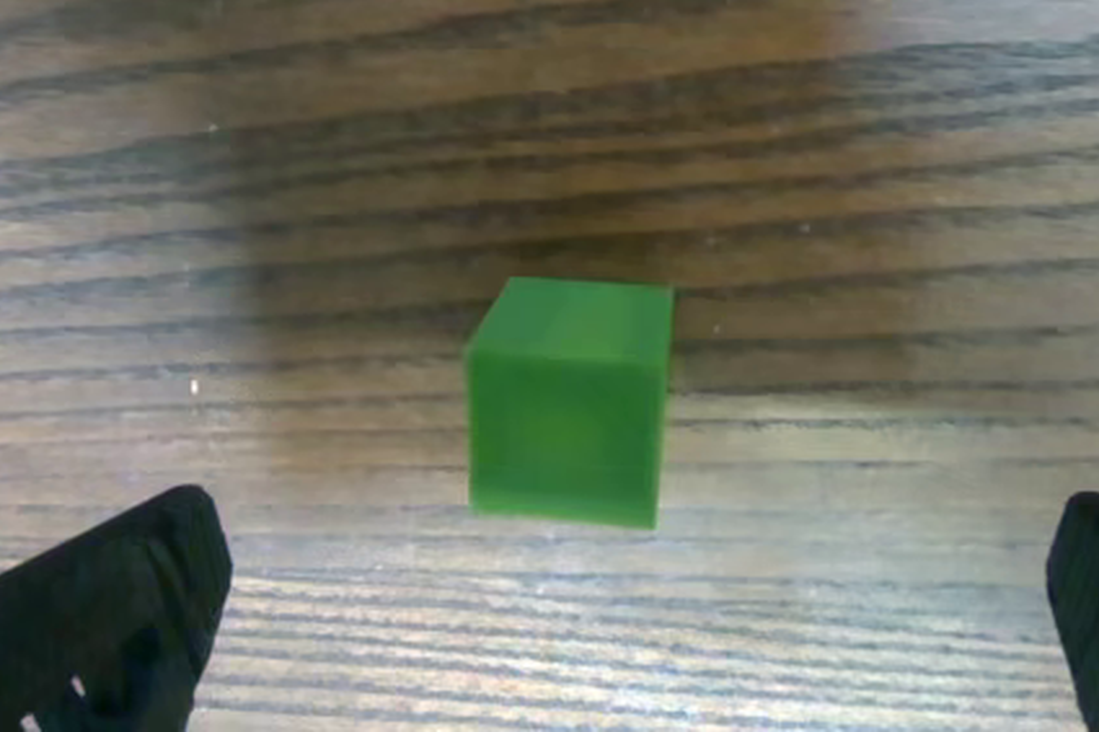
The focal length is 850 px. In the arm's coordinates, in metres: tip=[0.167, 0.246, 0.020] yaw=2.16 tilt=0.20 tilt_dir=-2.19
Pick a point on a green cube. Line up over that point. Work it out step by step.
Green cube: at (570, 402)
Where the gripper would land: (650, 482)
Gap right in the image ≈ -0.011 m
Gap up in the image ≈ 0.011 m
Image right, in the arm's axes = (cos(yaw), sin(yaw)) = (cos(2.16), sin(2.16)) = (-0.556, 0.831)
Image up, in the arm's axes = (-sin(yaw), cos(yaw)) = (-0.831, -0.556)
Move = gap right × image right + gap up × image up = -0.011 × (-0.556, 0.831) + 0.011 × (-0.831, -0.556) = (-0.003, -0.015) m
New position = tip + move = (0.167, 0.246) + (-0.003, -0.015) = (0.164, 0.231) m
Length of the move = √((-0.003)² + (-0.015)²) = 0.015 m
Lined up already (within 0.02 m)? 0.015 < 0.02, so yes
